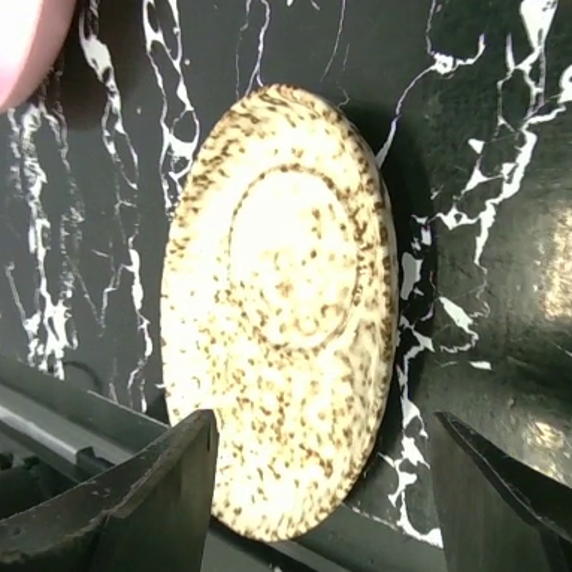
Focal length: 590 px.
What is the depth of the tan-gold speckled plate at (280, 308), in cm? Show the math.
Physical size ~ 16.3 cm
Edges: (280, 84), (280, 541)
Size in the image = 541 - 84 = 457 px
Depth = focal length * physical size / size in the image = 590 * 16.3 / 457 = 21.0 cm
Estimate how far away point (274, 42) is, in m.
0.203
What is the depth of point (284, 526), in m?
0.227
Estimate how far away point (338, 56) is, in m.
0.187
